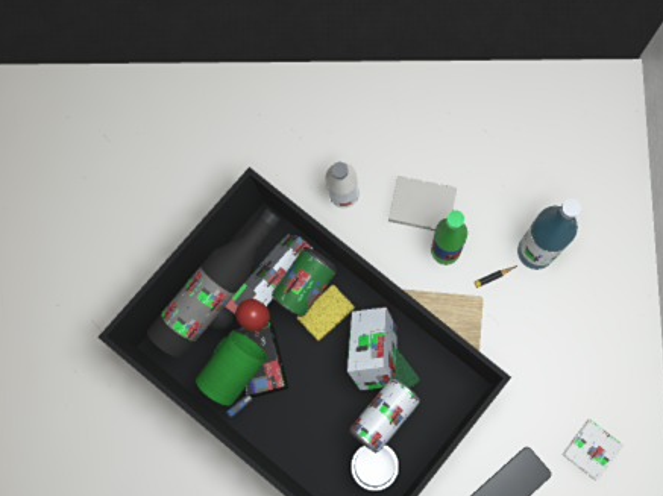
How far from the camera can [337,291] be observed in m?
1.50

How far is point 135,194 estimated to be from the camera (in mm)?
1604

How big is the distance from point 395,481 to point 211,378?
0.40 metres

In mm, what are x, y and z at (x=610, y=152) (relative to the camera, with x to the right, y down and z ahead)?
(573, -197, 1556)

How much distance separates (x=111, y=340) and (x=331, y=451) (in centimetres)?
45.0

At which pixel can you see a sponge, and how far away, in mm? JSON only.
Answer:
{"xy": [326, 313], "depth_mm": 1489}

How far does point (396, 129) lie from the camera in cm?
159.9

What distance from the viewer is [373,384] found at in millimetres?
1382

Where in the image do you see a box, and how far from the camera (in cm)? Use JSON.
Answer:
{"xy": [372, 348], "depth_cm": 136.2}

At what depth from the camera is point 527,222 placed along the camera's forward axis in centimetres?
153.3

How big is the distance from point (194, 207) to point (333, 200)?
0.918ft

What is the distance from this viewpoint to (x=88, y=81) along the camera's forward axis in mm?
1670

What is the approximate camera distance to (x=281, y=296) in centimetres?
138.5

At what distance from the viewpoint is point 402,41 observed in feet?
8.75

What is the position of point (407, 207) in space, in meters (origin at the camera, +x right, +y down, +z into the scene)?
(0.152, -0.081, 1.538)

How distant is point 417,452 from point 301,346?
306 millimetres

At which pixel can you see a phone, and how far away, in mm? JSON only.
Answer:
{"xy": [510, 486], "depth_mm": 1405}

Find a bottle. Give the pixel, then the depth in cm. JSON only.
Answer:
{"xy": [342, 185], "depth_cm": 145.6}
